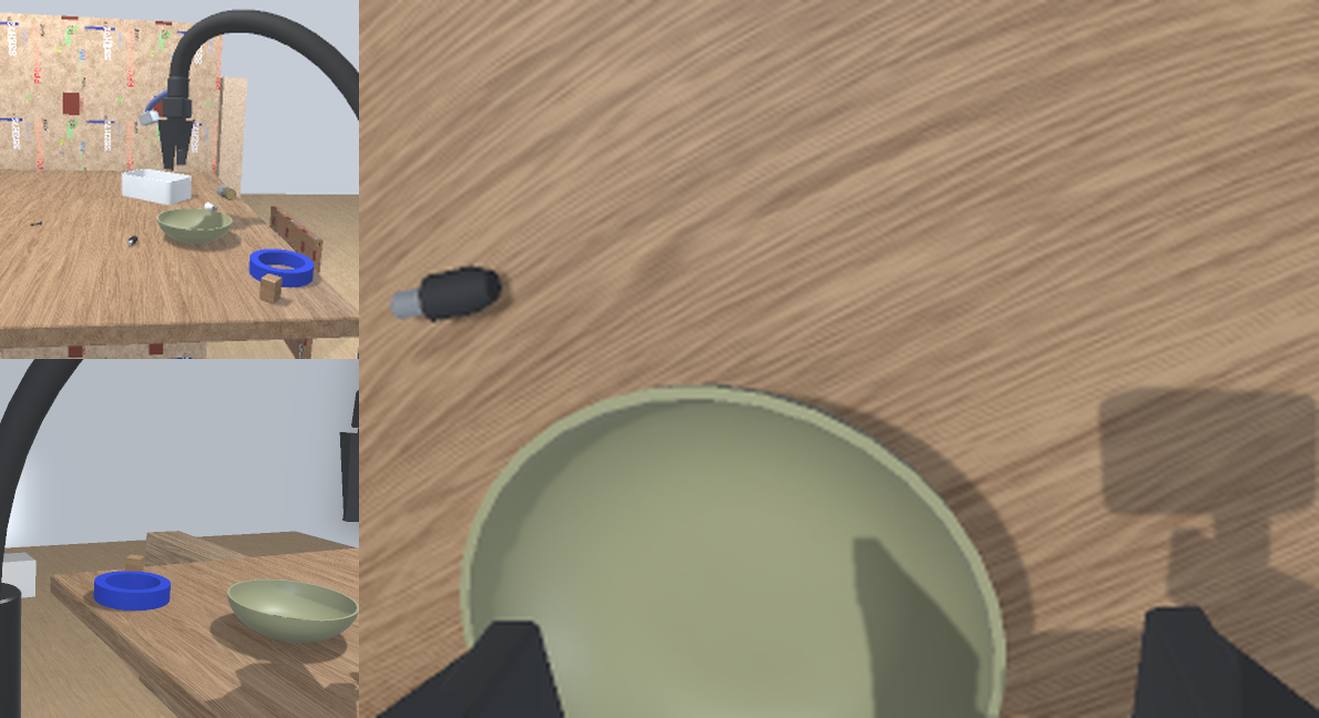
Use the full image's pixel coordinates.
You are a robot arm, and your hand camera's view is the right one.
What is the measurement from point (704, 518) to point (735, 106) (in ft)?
0.387

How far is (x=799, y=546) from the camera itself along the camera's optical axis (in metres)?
0.240

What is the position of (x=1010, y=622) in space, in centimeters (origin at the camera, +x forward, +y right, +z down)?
(24.3, 5.3, 8.1)

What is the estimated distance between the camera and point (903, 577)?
9.19 inches

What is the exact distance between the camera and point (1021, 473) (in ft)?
0.762

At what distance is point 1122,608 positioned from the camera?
238 millimetres

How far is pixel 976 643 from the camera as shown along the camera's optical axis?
8.42 inches

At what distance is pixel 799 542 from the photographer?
9.45 inches

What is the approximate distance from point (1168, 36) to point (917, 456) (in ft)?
0.449

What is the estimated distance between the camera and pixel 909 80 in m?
0.213

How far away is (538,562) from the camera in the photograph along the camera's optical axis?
234mm

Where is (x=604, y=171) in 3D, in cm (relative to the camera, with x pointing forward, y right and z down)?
(22.6, -6.6, -5.4)
